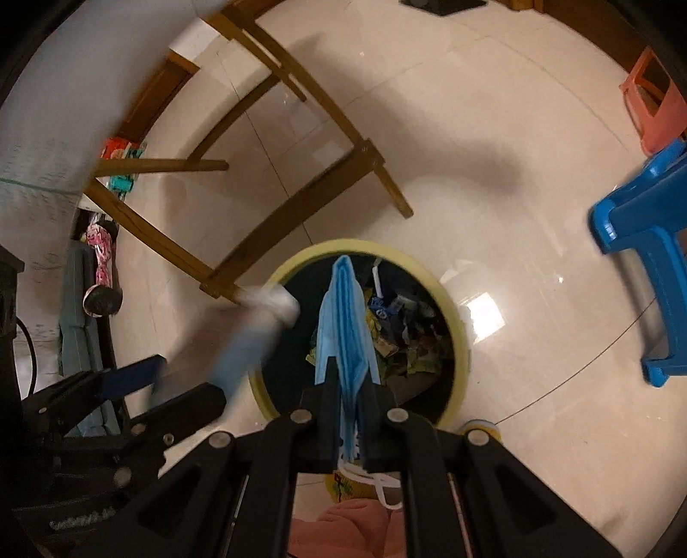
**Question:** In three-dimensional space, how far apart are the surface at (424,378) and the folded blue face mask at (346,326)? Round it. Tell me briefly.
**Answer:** Just about 30 cm.

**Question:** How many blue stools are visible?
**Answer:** One

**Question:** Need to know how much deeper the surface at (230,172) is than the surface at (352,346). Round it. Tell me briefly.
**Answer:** Roughly 61 cm.

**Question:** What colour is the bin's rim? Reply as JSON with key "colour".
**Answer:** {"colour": "yellow"}

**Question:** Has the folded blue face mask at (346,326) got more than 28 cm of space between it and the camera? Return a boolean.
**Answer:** false

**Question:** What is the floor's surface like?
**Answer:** Smooth, glossy tiles

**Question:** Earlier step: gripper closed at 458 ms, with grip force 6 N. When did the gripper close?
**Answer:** 458 ms

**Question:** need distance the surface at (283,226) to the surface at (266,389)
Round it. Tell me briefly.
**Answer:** Roughly 26 cm.

